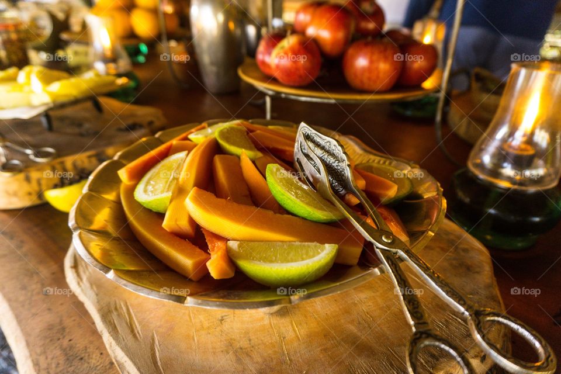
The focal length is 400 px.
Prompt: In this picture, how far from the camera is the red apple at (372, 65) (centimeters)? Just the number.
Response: 48.0

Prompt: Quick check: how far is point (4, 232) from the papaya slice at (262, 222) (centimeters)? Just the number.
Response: 31.7

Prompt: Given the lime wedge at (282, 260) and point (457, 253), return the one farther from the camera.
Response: point (457, 253)

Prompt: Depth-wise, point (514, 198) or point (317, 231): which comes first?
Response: point (317, 231)

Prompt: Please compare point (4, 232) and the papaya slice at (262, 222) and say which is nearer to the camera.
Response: papaya slice at (262, 222)

